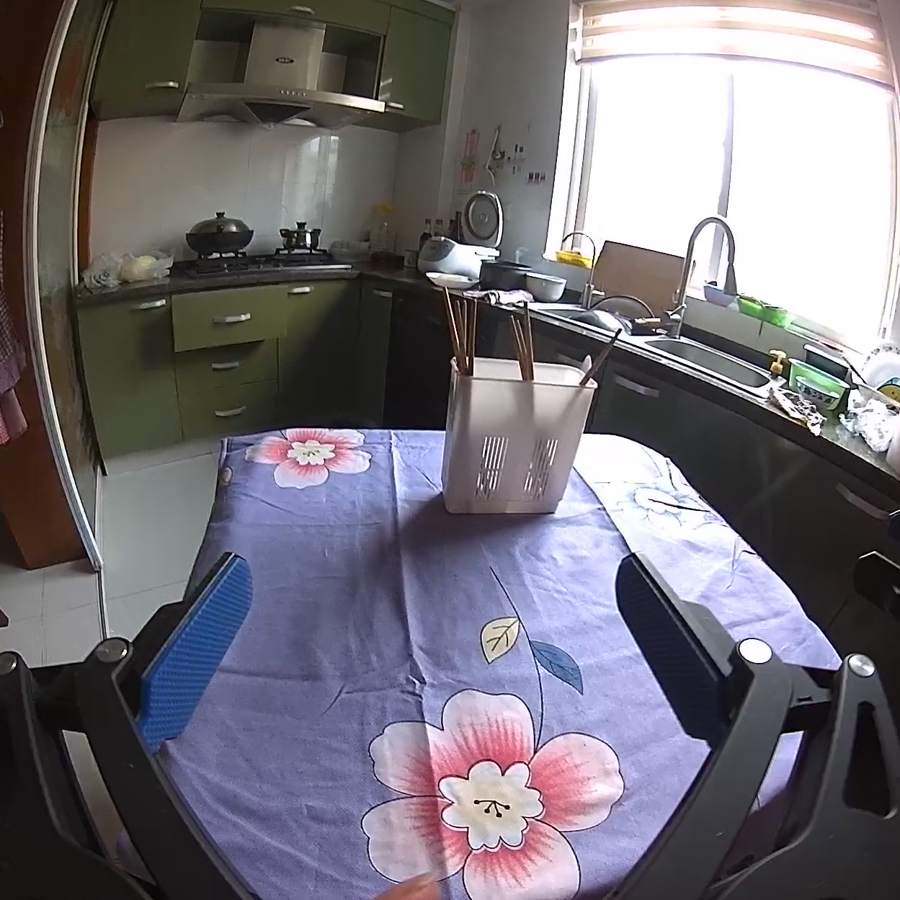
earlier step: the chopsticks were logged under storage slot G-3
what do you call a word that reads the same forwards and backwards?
it's called a palindrome.
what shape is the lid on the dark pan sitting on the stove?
it's a rounded dome with a knob on top.
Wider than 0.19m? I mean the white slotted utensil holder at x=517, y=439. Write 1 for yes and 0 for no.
0
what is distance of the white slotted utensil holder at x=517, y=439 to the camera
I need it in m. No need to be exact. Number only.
0.44
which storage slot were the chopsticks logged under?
slot G-3
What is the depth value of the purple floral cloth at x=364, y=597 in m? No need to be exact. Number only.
0.36
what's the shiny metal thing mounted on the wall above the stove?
a range hood
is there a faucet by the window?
yes, there is
